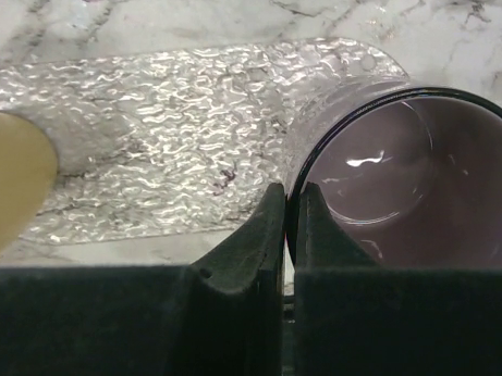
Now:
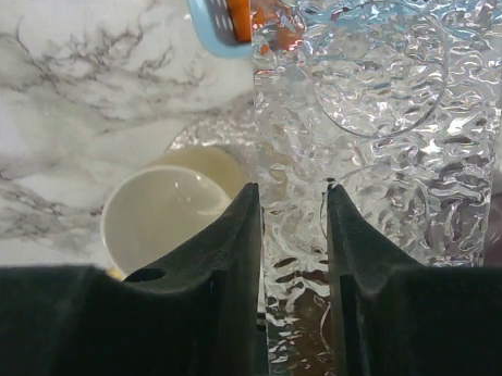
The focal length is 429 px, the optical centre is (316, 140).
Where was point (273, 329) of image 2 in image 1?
moved
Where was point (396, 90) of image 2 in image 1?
out of view
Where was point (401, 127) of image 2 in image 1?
out of view
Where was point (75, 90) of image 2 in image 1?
out of view
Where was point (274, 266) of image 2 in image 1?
moved
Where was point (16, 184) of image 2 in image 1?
out of view
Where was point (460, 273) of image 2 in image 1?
on the gripper
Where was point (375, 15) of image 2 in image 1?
out of view
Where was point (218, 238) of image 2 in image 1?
on the gripper
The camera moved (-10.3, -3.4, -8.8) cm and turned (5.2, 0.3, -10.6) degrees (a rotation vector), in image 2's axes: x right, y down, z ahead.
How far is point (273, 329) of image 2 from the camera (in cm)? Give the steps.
In image 1: it moved, so can't triangulate
Depth ≈ 15.2 cm
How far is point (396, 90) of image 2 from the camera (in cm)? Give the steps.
In image 1: out of view, so can't triangulate
Depth ≈ 12.6 cm
